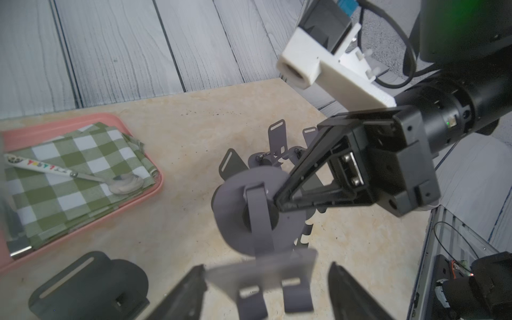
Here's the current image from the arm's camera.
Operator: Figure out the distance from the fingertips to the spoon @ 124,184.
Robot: 29.5 centimeters.
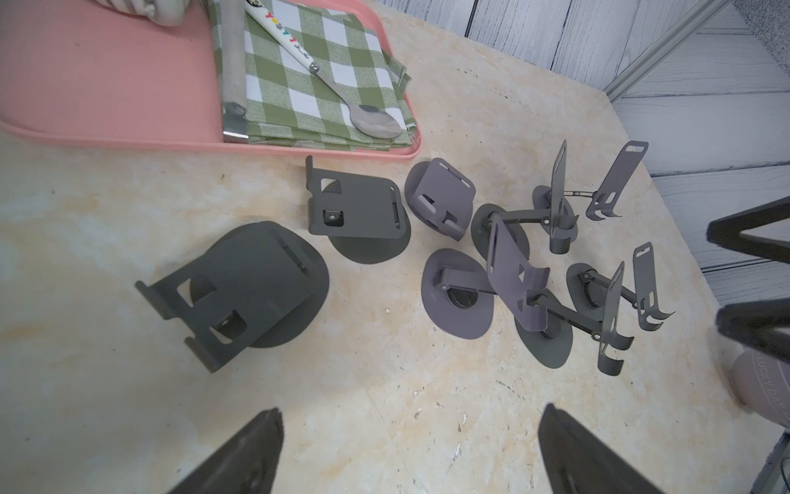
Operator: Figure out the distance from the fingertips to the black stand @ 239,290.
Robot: 13.1 centimeters.
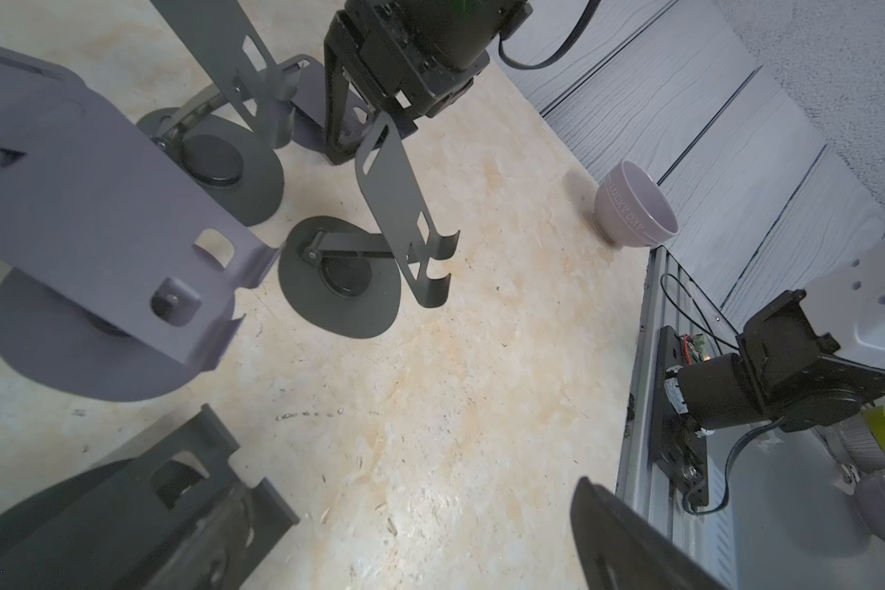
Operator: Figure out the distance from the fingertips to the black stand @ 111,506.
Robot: 10.0 centimeters.
